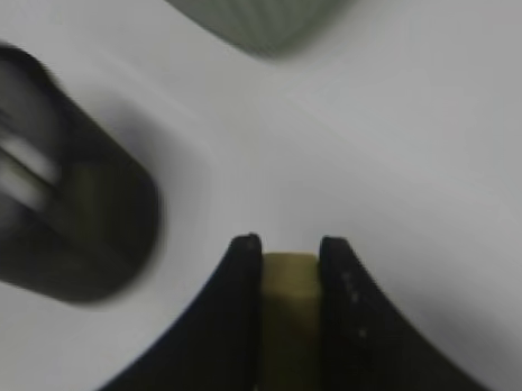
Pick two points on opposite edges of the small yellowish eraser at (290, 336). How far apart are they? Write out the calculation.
Actual size ≈ 1.0 cm
Edge pixels: (262, 336), (319, 336)
Apparent size = 319 − 262 = 57 px
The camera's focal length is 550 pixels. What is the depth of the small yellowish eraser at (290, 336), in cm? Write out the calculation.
Depth = focal length × actual size ÷ apparent size = 550 × 1.0 ÷ 57 = 9.6 cm
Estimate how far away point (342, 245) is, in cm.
11.4
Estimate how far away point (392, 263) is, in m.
0.26
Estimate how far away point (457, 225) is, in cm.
25.7
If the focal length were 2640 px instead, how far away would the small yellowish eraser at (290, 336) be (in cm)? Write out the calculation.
Depth = focal length × actual size ÷ apparent size = 2640 × 1.0 ÷ 57 = 46.3 cm
